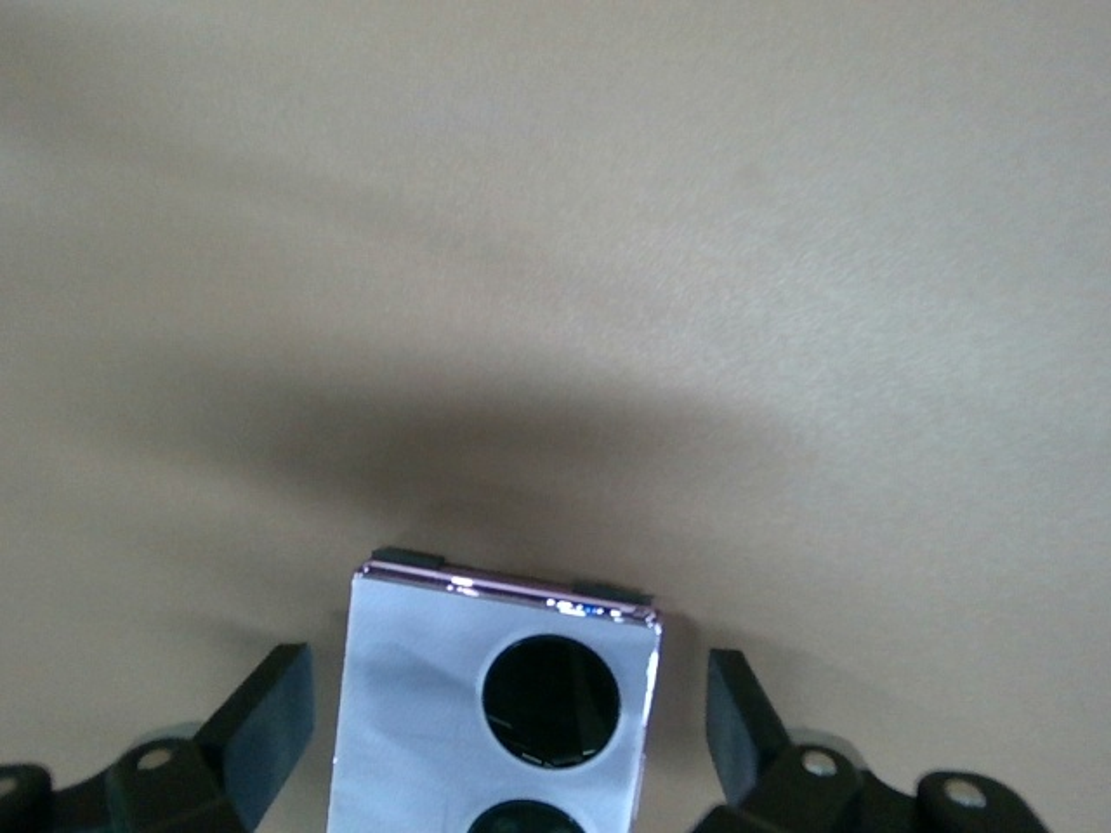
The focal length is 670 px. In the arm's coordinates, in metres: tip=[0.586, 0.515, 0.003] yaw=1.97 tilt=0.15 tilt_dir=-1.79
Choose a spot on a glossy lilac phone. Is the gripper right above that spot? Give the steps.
Glossy lilac phone: pixel (500, 705)
Going straight down, the gripper lands at: (515, 663)
Error right in the image ≈ -0.001 m
Error up in the image ≈ -0.006 m
Image right, in the arm's axes = (cos(yaw), sin(yaw)) = (cos(1.97), sin(1.97)) = (-0.389, 0.921)
Image up, in the arm's axes = (-sin(yaw), cos(yaw)) = (-0.921, -0.389)
Move = error right * image right + error up * image up = -0.001 * (-0.389, 0.921) + (-0.006) * (-0.921, -0.389) = (0.006, 0.001) m
New position = tip + move = (0.586, 0.515) + (0.006, 0.001) = (0.592, 0.516) m
Distance to move = sqrt(0.006^2 + 0.001^2) = 0.006 m
Lined up (within 0.02 m)? 0.006 < 0.02, so yes
